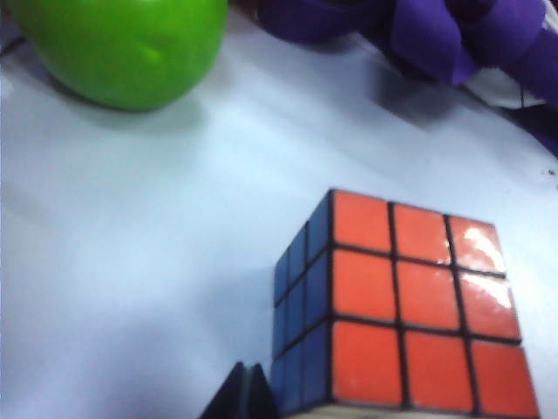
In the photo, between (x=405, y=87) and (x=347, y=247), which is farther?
(x=405, y=87)

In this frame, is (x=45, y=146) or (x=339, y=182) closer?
(x=45, y=146)

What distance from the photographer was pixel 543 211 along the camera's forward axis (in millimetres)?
224

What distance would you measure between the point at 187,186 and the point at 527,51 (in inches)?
8.13

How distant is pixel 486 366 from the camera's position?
3.97 inches

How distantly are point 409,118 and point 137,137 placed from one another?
152 millimetres

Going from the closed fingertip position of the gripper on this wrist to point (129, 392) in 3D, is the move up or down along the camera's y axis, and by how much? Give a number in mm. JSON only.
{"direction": "down", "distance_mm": 19}

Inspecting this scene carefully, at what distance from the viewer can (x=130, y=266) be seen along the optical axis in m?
0.14

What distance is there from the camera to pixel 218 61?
0.695ft

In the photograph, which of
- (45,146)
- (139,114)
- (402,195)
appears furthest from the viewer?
(402,195)

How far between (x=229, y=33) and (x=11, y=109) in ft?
0.39

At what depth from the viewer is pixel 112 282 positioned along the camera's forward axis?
14.1 cm

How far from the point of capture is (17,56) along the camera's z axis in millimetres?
177

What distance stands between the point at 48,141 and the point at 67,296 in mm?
66

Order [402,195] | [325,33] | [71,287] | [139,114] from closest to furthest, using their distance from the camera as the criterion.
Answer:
[71,287]
[139,114]
[402,195]
[325,33]

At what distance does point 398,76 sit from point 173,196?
0.17 m

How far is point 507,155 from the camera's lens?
0.793 ft

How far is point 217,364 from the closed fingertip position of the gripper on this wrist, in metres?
0.05

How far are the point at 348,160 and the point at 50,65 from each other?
5.34 inches

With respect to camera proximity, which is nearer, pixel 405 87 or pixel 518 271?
pixel 518 271

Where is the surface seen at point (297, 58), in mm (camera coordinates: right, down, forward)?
(7, -89, 232)

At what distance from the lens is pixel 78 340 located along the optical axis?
129mm

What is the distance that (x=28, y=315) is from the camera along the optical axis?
12.8 cm

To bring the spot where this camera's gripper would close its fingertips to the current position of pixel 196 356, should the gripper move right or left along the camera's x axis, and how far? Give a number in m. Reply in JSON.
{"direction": "left", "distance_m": 0.022}

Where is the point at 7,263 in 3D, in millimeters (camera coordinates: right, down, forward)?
(-94, 18, 134)

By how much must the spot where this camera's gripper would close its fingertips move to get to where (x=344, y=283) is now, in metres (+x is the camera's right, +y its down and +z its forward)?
(0.024, -0.019, 0.006)

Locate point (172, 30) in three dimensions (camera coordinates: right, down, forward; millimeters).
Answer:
(-41, -65, 144)
